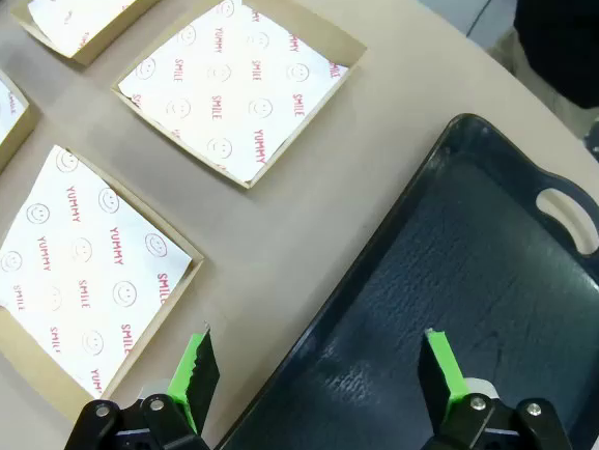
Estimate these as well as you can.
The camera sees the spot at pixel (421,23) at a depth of 301 mm.
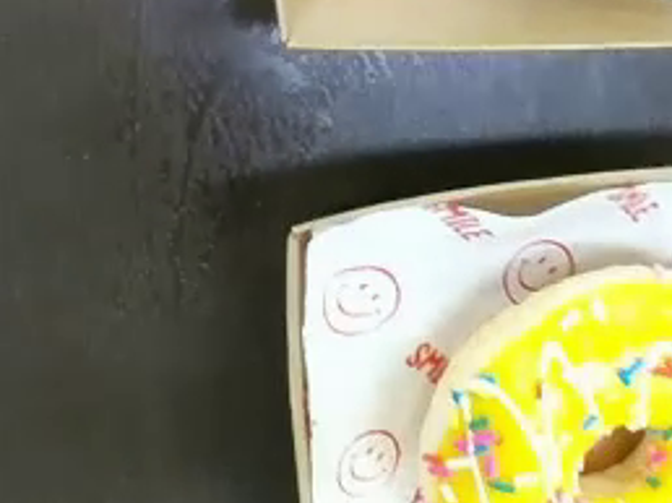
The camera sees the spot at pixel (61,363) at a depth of 213 mm.
